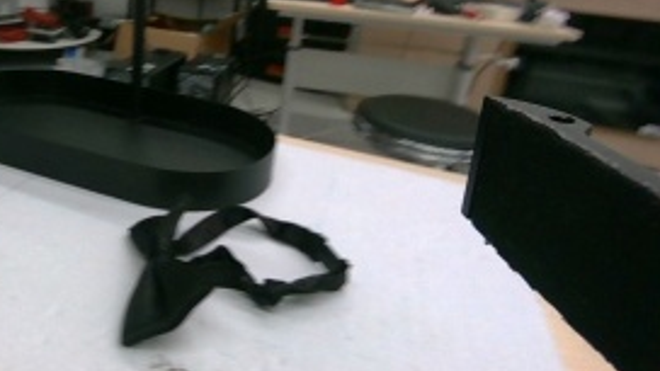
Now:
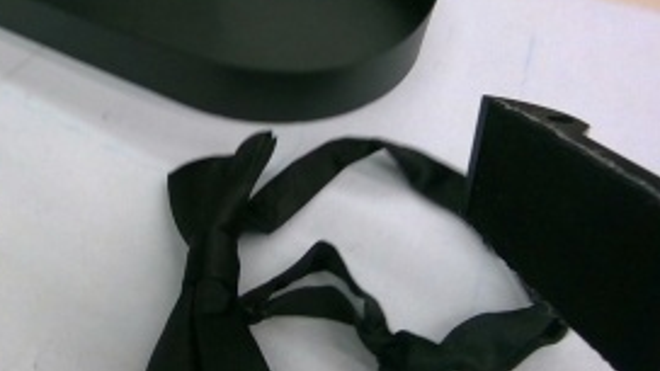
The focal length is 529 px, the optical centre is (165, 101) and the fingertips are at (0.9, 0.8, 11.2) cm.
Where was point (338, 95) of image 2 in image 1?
[224, 196]
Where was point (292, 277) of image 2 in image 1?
[206, 260]
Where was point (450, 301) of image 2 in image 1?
[292, 277]
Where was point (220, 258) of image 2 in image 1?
[165, 250]
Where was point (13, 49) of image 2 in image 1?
[15, 176]
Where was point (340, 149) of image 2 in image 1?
[227, 216]
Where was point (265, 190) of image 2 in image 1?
[185, 236]
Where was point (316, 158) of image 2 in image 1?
[214, 220]
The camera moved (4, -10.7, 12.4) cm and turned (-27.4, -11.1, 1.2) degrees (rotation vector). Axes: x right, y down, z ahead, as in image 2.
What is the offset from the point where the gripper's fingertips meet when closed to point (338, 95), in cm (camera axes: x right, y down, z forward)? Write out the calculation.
Same point in image 1: (224, 196)
Lens distortion: small
Corrected for the turn = (224, 196) rotated by (27.4, 11.1, -1.2) degrees = (336, -68)
Parallax in y = -68 - 95 = -163 px
Pixels from centre = -68 - 101 = -169 px
Depth = (focal length * move down - pixels from centre * move ahead) / parallax = (529 * (-10.7) - (-169) * 12.4) / (-163) = (-5660.3 - (-2095.6)) / (-163) = -3564.7 / (-163) = 21.9 cm
Right of the camera = (x - centre x) * depth / focal length = (338 - 165) * 21.9 / 529 = 7.2 cm
Down from the camera = (y - centre y) * depth / focal length = (95 - 101) * 21.9 / 529 = -0.2 cm
From the fingertips = (right, down, depth) - fingertips = (7.2, -0.2, 21.9) - (0.9, 0.8, 11.2) = (6.3, -1.0, 10.7) cm
Would the fingertips close on that exact spot? no
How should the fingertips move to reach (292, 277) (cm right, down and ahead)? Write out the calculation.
Same point in image 1: (206, 260)
Lens distortion: small
Corrected for the turn = (206, 260) rotated by (27.4, 11.1, -1.2) degrees = (312, -1)
Parallax in y = -1 - 277 = -278 px
Pixels from centre = -1 - 101 = -102 px
Depth = (focal length * move down - pixels from centre * move ahead) / parallax = (529 * (-10.7) - (-102) * 12.4) / (-278) = (-5660.3 - (-1264.8)) / (-278) = -4395.5 / (-278) = 15.8 cm
Right of the camera = (x - centre x) * depth / focal length = (292 - 165) * 15.8 / 529 = 3.8 cm
Down from the camera = (y - centre y) * depth / focal length = (277 - 101) * 15.8 / 529 = 5.3 cm
From the fingertips = (right, down, depth) - fingertips = (3.8, 5.3, 15.8) - (0.9, 0.8, 11.2) = (2.9, 4.5, 4.6) cm
Would the fingertips close on that exact spot? no
